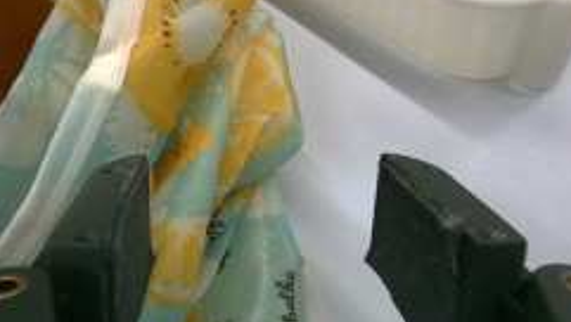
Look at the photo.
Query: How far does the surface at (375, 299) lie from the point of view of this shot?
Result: 14 centimetres
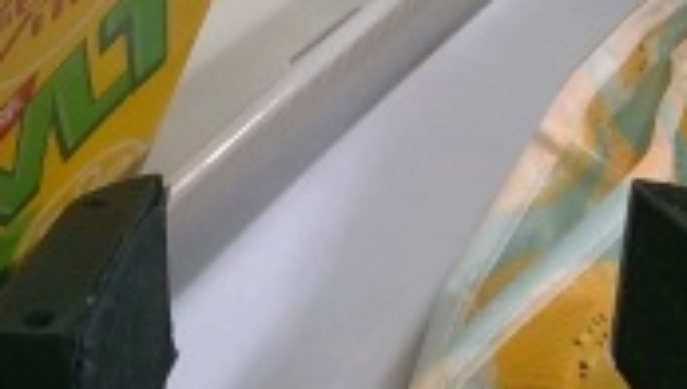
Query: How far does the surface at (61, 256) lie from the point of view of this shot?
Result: 8 centimetres
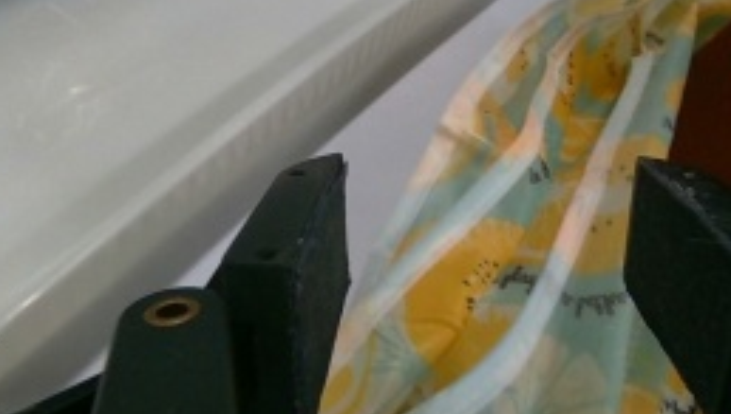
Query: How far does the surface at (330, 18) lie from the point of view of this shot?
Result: 25 centimetres
